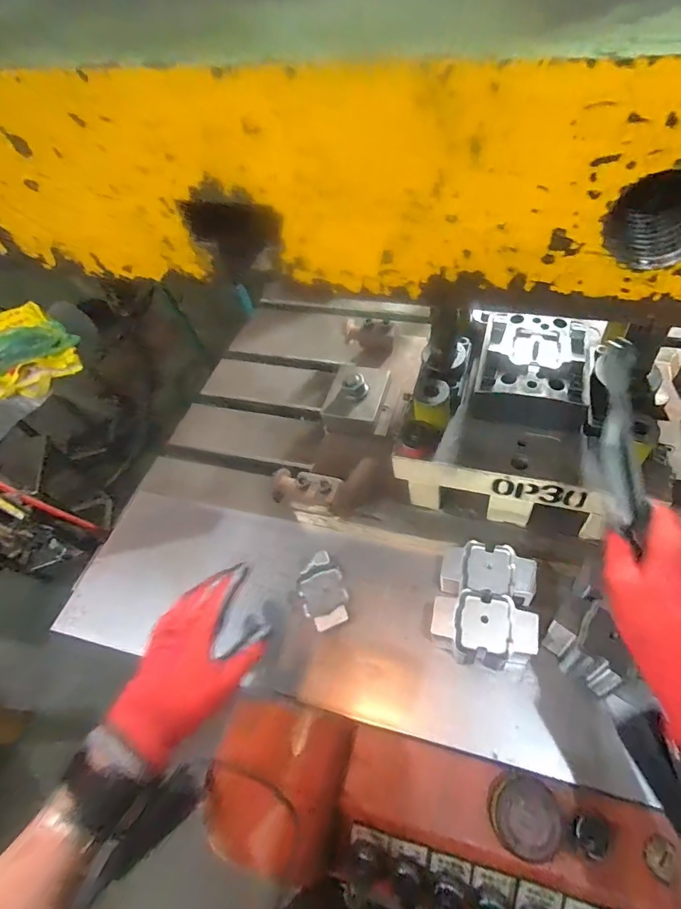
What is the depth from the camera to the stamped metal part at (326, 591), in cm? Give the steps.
Opposite edges: (312, 556), (339, 626)
True span parallel to the image plane ≈ 9.2 cm
Apparent span = √((339 − 312)² + (626 − 556)²) = 75 px
Focal length ≈ 450 px
Distance = focal length × true span ÷ apparent span = 450 × 9.2 ÷ 75 = 55.2 cm
